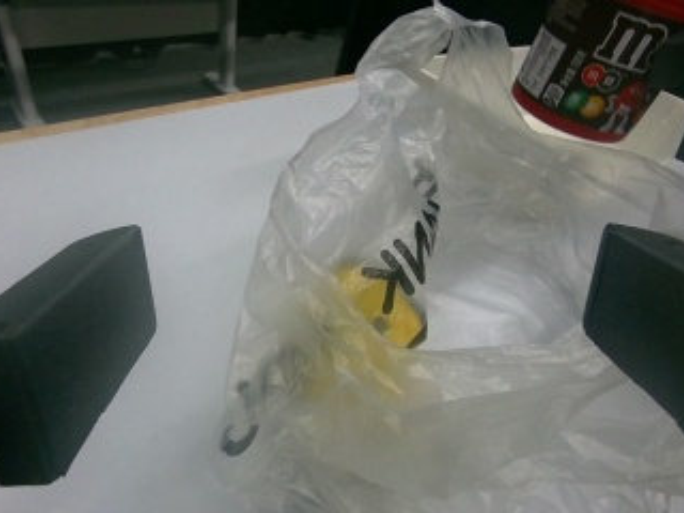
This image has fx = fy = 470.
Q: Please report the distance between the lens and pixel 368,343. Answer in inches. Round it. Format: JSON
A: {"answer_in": 6}
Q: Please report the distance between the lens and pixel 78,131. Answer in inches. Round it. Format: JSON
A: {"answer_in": 16}
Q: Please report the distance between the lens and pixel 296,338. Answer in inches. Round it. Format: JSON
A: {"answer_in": 7}
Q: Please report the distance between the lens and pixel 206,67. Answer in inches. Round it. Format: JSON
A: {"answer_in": 81}
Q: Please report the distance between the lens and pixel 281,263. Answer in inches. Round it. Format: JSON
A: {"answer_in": 7}
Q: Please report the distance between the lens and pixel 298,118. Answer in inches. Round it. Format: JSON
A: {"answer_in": 20}
